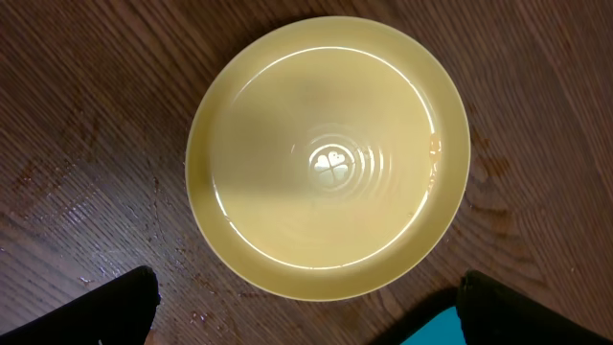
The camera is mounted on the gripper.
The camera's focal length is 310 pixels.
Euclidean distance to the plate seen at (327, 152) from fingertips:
13.6 cm
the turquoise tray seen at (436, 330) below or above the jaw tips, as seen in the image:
below
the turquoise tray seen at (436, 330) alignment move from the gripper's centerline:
right by 11.6 cm / down by 17.7 cm
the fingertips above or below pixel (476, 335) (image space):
above
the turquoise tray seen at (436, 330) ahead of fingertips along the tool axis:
11.7 cm
